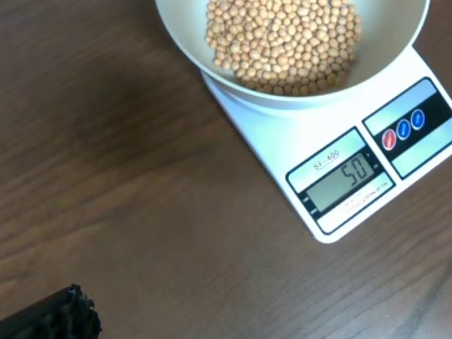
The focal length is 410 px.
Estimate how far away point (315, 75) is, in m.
0.289
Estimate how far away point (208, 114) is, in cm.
32.5
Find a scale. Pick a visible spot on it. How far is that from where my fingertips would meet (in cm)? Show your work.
Where the fingertips would meet: at (281, 317), depth: about 9.5 cm
Scale: at (345, 152), depth: about 30.6 cm
Forward = object depth - fingertip depth = 30.6 - 9.5 = 21.1 cm
Right of the fingertips: about 4.6 cm
Down from the fingertips: about -5.0 cm
Distance = sqrt(forward^2 + right^2 + down^2) = sqrt(21.1^2 + 4.6^2 + (-5.0)^2) = 22.2 cm
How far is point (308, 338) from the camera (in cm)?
29.7
